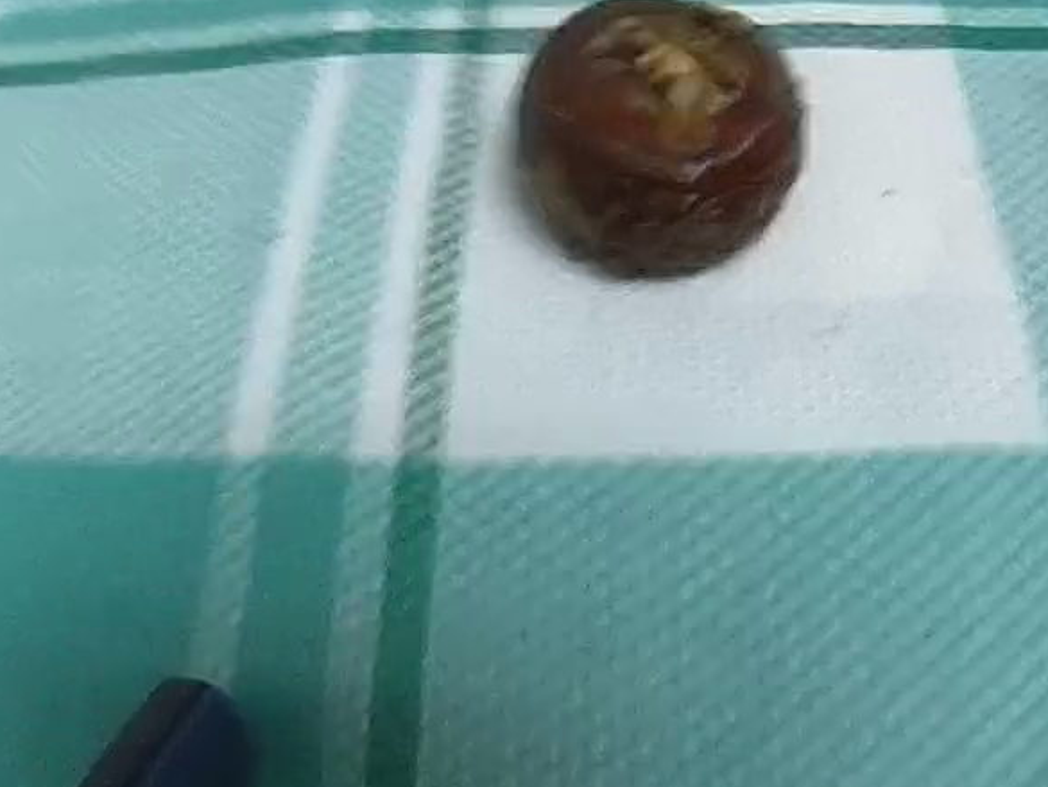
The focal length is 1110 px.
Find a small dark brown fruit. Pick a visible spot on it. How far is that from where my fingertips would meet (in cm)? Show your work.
Where the fingertips would meet: at (688, 668), depth ≈ 13.1 cm
Small dark brown fruit: at (661, 119), depth ≈ 13.7 cm
Forward = object depth − fingertip depth = 13.7 − 13.1 = 0.6 cm
Right of the fingertips ≈ -0.3 cm
Down from the fingertips ≈ -6.7 cm
Distance = √(forward² + right² + down²) = √(0.6² + (-0.3)² + (-6.7)²) = 6.7 cm
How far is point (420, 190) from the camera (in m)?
0.156
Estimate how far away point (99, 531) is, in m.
0.124
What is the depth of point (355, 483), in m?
0.130
